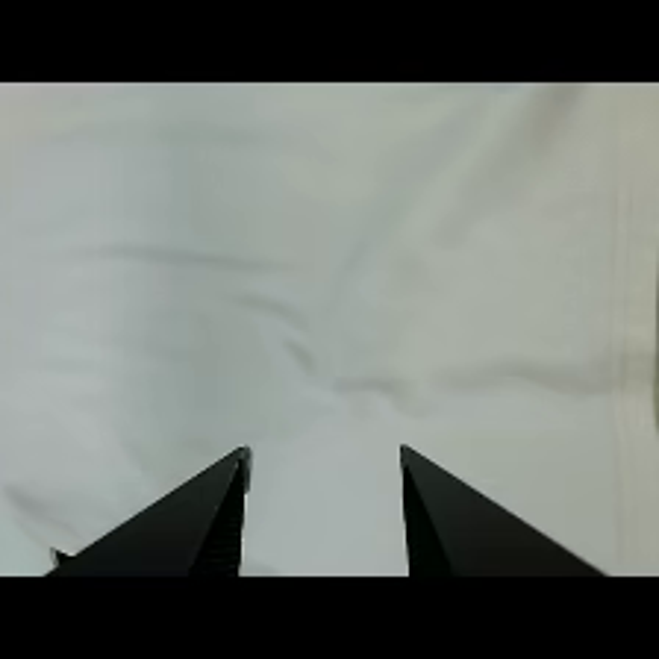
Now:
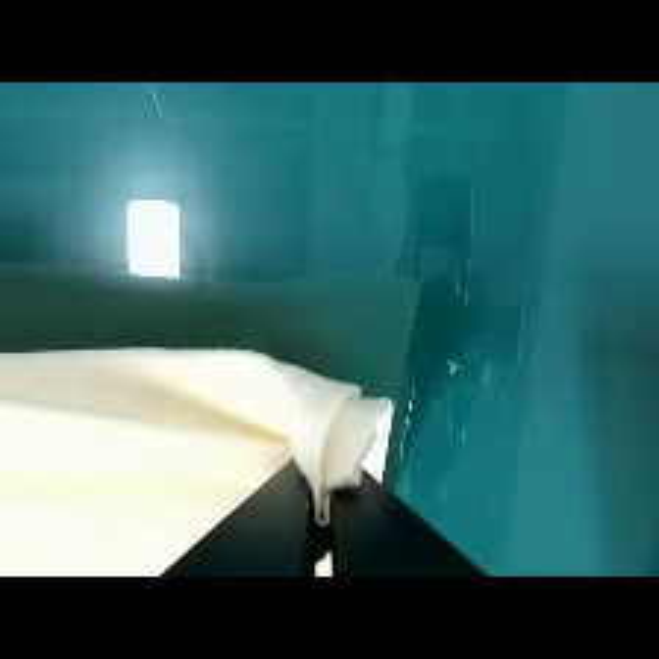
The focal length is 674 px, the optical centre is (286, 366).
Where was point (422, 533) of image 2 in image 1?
on the gripper
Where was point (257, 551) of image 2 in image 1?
on the gripper
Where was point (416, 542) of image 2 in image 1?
on the gripper
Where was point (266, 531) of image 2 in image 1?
on the gripper
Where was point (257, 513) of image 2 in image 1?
on the gripper
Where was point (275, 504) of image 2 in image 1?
on the gripper
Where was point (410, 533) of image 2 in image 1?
on the gripper
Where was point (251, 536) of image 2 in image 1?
on the gripper
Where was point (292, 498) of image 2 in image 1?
on the gripper
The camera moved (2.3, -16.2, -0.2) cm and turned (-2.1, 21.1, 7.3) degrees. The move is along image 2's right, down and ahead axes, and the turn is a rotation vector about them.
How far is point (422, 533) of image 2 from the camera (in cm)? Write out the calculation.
In image 1: it moves with the camera, so can't triangulate
Estimated depth ≈ 11.6 cm
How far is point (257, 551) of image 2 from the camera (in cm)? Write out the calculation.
In image 1: it moves with the camera, so can't triangulate
Estimated depth ≈ 11.1 cm
